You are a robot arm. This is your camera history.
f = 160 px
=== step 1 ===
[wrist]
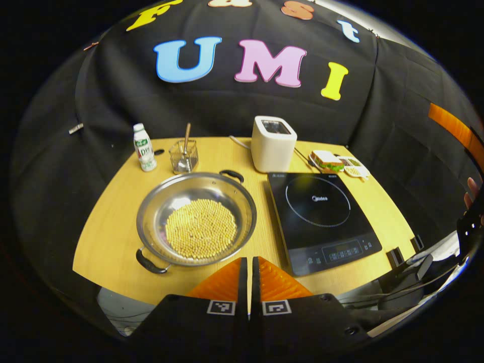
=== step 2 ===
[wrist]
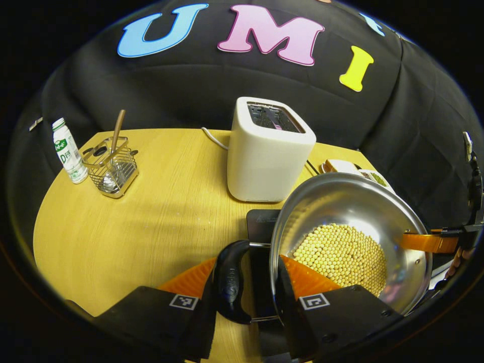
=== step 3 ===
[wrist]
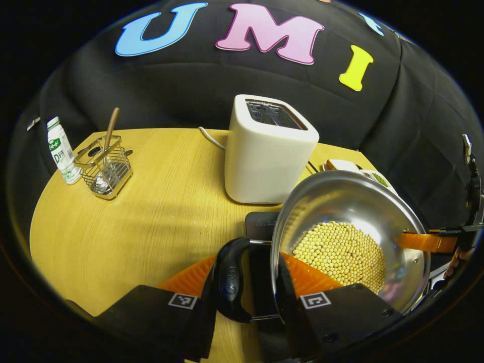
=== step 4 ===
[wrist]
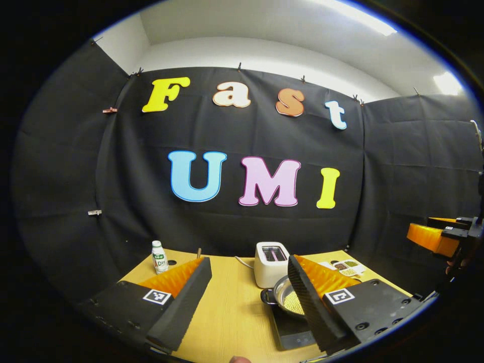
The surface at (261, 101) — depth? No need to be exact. ~36 in
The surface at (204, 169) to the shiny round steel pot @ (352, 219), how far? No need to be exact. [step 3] ~12 in
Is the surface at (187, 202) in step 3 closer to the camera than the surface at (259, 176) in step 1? yes
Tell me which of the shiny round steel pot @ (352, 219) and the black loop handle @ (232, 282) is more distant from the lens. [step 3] the shiny round steel pot
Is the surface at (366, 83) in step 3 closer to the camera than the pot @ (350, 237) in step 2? no
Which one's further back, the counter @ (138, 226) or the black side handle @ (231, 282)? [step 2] the counter
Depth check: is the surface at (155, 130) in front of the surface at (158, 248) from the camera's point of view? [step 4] no
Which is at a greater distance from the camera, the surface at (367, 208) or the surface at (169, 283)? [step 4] the surface at (367, 208)
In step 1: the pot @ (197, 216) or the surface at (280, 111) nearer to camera the pot @ (197, 216)
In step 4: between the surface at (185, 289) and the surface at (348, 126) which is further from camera the surface at (348, 126)
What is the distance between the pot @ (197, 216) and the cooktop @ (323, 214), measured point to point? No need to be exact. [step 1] ~13 in
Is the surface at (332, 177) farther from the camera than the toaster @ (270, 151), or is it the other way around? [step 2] the toaster @ (270, 151)
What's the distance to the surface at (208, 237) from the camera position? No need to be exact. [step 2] ~10 in
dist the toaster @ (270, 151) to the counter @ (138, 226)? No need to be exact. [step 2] ~10 in
